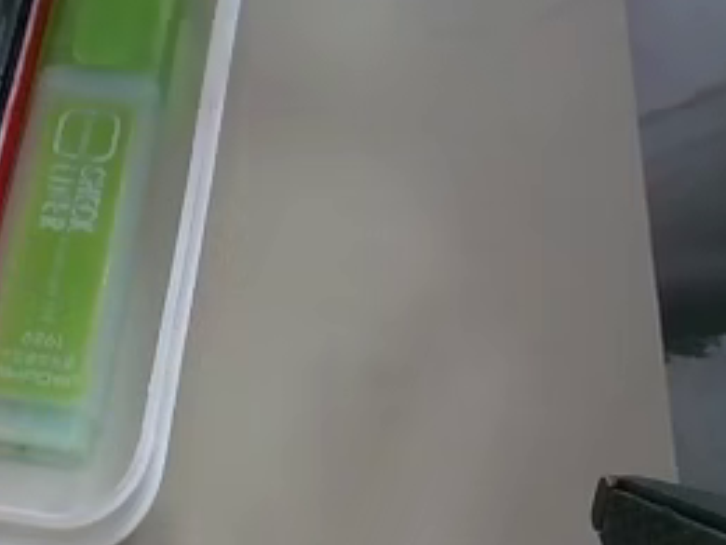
Q1. How far from the camera would you say the point at [107, 336] is?
A1. Roughly 205mm.

Q2. How far from the camera would you say the point at [177, 9] is?
A2. Roughly 245mm.

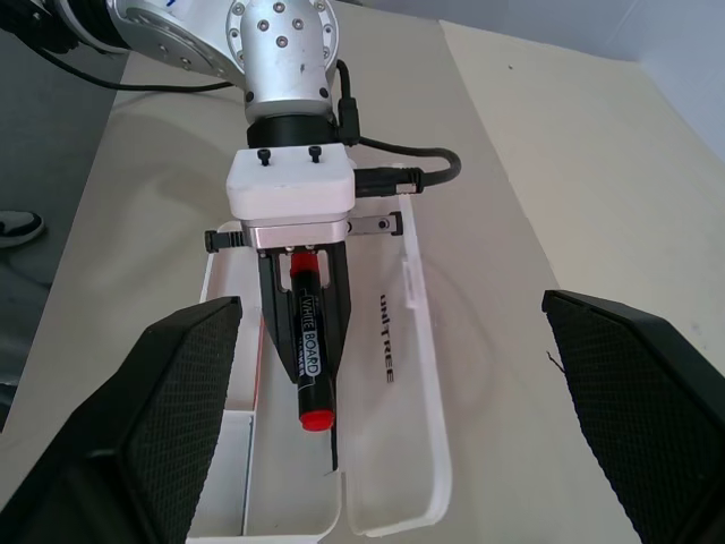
Q3. How far from the camera would you say the point at [440, 297] is?
A3. Roughly 348mm.

Q4. How far from the camera would you say the point at [256, 166] is?
A4. Roughly 186mm.

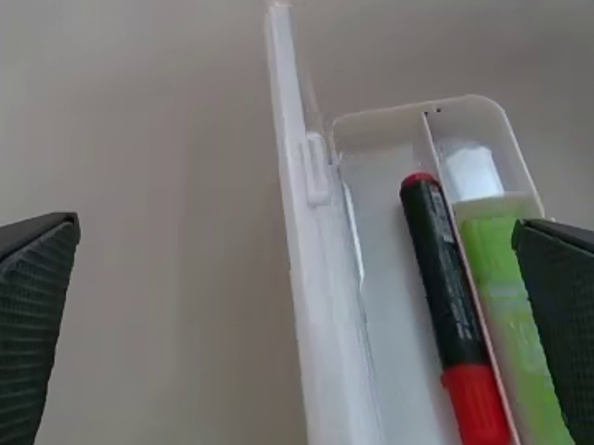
Q5. How far from the camera would you say the point at [66, 266] is?
A5. Roughly 95mm.

Q6. How far from the camera would you say the point at [390, 155] is?
A6. Roughly 294mm.

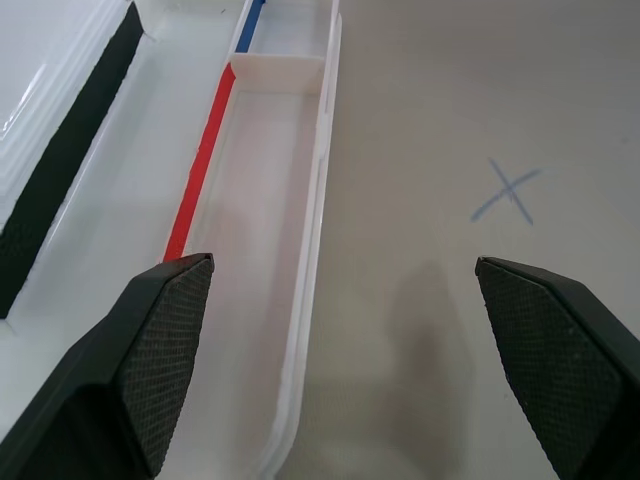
Q7. How far from the camera would you say the point at [453, 226] is?
A7. Roughly 139mm.

Q8. How far from the camera would you say the point at [121, 223] is?
A8. Roughly 130mm.

